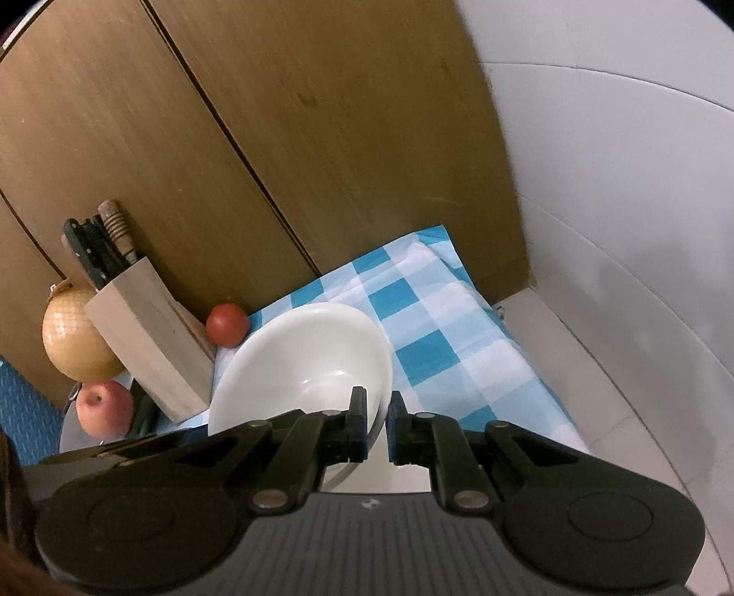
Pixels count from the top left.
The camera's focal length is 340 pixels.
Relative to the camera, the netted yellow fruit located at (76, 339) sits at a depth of 34.6 cm.
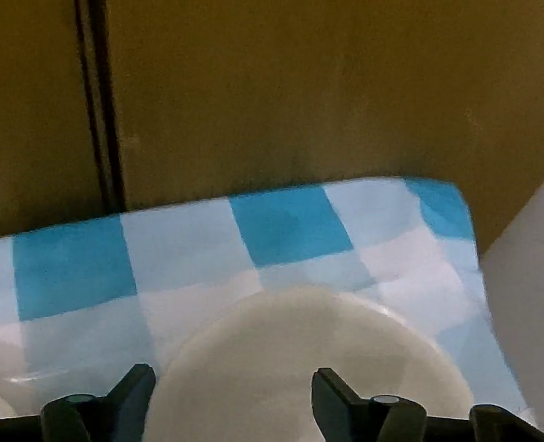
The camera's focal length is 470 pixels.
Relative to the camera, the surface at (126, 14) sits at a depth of 15.1 cm.
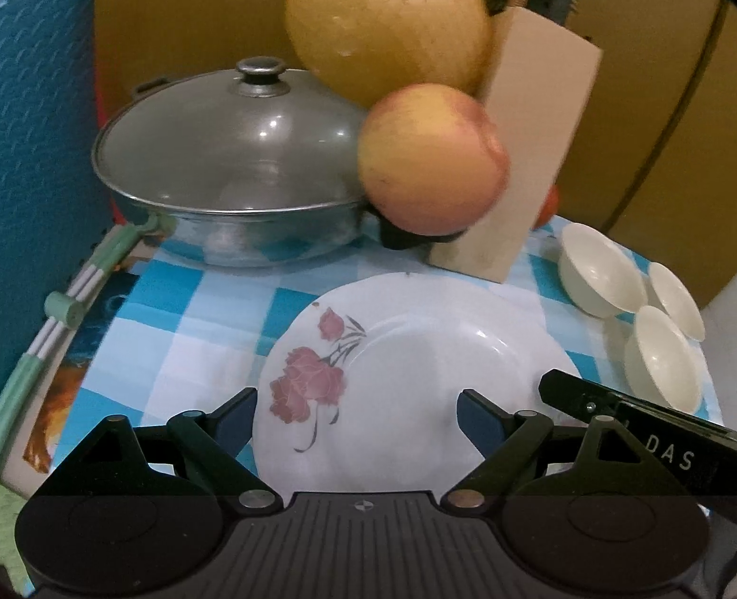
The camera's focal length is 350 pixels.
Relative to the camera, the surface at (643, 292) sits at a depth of 28.4 cm.
